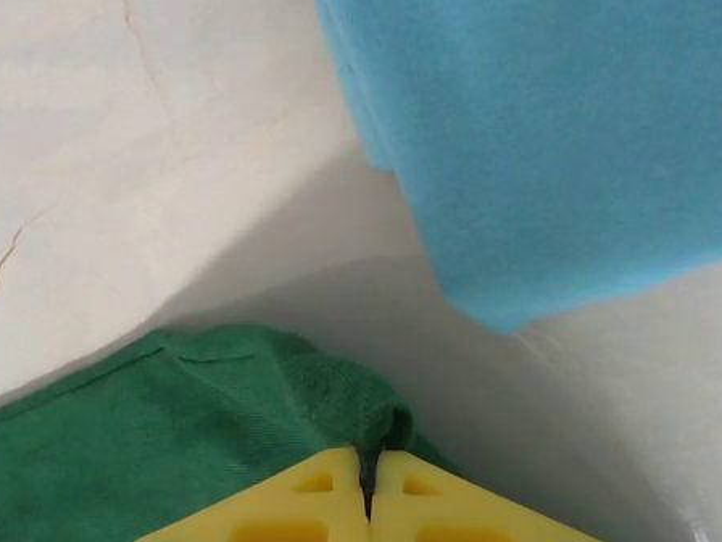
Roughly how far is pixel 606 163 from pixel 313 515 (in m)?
0.08

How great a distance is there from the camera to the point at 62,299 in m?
0.18

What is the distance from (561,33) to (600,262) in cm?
4.1

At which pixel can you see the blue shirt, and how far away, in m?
(608,81), 0.107 m

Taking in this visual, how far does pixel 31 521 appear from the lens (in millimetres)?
197

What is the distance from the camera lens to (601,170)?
0.362ft

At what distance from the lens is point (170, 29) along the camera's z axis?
0.15 metres

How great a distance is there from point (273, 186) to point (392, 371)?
5.1cm

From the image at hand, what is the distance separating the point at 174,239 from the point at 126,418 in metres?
0.05

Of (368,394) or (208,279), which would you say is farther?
(208,279)

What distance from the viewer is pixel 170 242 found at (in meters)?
0.16

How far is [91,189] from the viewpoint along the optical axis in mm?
164

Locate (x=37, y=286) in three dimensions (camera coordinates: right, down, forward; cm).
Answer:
(-9.1, 0.4, 17.9)

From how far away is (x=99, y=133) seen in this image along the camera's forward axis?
0.16 m

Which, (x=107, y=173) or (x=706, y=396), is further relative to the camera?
(x=107, y=173)

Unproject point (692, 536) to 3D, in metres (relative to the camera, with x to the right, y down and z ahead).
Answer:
(0.070, 0.056, 0.133)

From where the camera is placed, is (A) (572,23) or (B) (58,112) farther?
(B) (58,112)

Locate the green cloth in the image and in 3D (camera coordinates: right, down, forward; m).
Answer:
(44, 500), at (-0.097, 0.070, 0.194)

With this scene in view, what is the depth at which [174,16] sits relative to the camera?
14.5 cm
